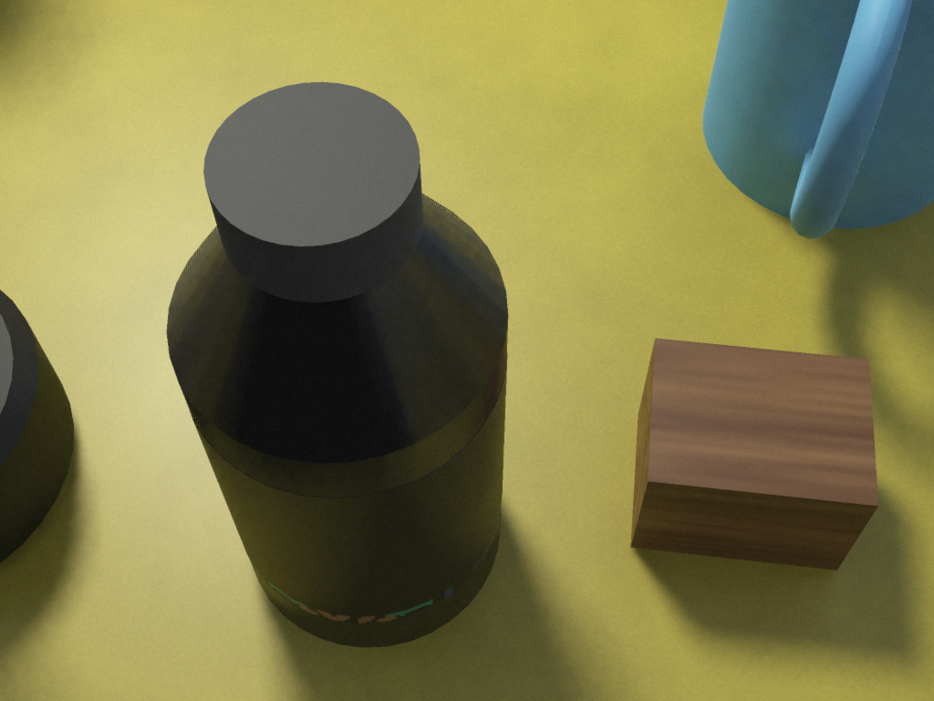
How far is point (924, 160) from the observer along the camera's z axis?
296mm

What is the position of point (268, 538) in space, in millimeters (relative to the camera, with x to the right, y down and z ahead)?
(-36, 34, 219)

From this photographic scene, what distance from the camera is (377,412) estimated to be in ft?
0.600

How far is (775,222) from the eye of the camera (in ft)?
1.039

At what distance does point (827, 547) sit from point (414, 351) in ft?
0.390

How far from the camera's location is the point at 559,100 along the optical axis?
1.117 ft

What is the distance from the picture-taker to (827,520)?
24.6 cm

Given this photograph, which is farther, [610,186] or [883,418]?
[610,186]

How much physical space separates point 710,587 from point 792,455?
38 mm

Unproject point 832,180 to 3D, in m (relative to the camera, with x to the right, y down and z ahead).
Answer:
(0.075, -0.035, 0.250)

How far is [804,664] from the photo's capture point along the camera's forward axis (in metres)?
0.254

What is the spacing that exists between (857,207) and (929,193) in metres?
0.021

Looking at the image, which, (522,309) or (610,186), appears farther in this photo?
(610,186)

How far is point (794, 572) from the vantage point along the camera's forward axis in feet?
0.869

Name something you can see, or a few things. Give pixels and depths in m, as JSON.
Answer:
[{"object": "block", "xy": [753, 455], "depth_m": 0.244}, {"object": "mug", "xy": [792, 97], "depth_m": 0.287}]

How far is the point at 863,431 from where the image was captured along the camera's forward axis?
0.809 ft

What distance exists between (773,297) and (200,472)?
0.478ft

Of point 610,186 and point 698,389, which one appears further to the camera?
point 610,186
